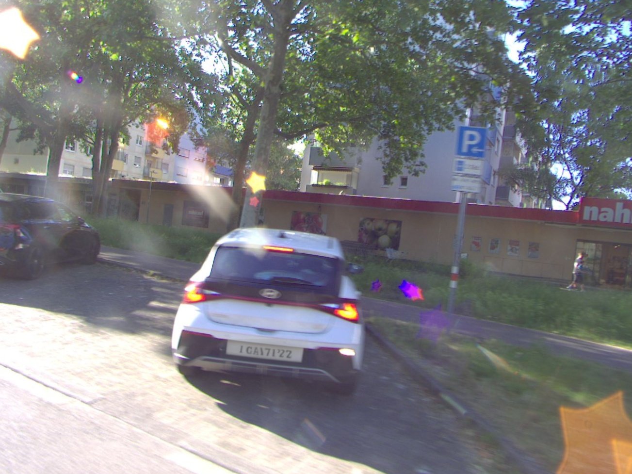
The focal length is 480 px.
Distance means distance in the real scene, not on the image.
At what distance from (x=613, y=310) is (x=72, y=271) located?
1161 cm

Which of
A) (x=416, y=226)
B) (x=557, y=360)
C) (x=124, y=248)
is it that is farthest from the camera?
(x=416, y=226)

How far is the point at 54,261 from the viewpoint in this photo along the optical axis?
927cm

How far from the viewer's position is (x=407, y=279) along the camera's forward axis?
13.7 meters

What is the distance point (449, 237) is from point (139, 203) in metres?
31.2

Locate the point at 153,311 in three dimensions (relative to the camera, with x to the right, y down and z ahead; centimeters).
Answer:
(-248, 111, 732)

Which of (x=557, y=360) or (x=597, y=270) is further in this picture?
(x=597, y=270)

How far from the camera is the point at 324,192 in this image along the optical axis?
35.6 metres

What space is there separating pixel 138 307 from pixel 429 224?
2524 centimetres

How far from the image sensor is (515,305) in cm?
954

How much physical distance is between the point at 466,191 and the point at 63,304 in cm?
610

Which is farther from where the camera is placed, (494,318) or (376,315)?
(494,318)

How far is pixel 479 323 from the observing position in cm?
864

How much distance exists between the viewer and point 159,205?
42.4 m

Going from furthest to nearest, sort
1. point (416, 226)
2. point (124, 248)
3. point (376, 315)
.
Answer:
point (416, 226) > point (124, 248) > point (376, 315)

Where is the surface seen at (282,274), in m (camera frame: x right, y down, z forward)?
(-0.33, 0.35, 4.65)

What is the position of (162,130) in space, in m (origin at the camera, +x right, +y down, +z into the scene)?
(-11.13, -7.45, 34.84)

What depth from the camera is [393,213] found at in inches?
1252

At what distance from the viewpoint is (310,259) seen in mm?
4498

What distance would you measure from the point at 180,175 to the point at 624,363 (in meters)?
70.9

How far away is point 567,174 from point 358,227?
19595 mm

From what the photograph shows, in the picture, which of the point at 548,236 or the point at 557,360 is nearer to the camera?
the point at 557,360

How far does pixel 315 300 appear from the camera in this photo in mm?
4175
